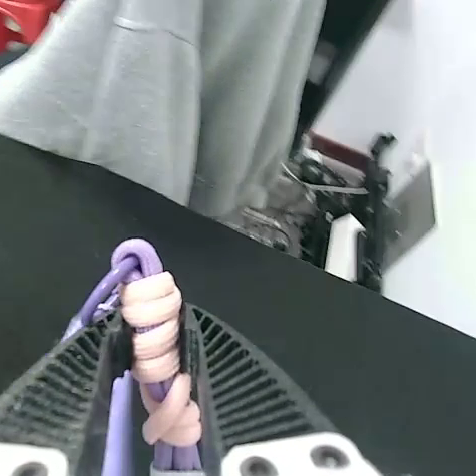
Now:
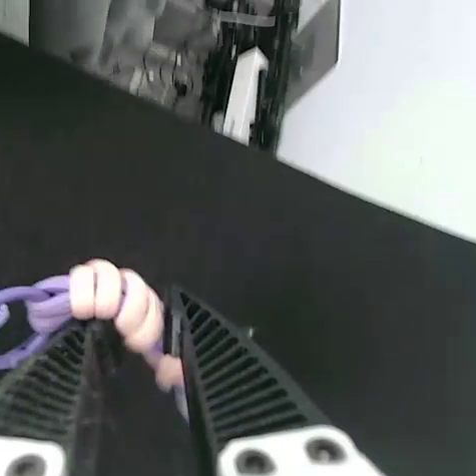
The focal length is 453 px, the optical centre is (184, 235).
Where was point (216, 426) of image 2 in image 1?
on the gripper
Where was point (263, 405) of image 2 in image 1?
on the gripper
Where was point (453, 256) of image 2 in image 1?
out of view
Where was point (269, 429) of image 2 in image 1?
on the gripper
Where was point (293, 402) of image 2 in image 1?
on the gripper
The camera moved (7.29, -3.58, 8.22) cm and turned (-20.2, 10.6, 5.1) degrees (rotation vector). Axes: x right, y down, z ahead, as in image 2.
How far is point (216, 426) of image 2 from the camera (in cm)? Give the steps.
Same point in image 1: it moves with the camera, so can't triangulate
Depth ~ 8.6 cm
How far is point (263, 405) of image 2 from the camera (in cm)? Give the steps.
Same point in image 1: it moves with the camera, so can't triangulate
Depth ~ 8.9 cm
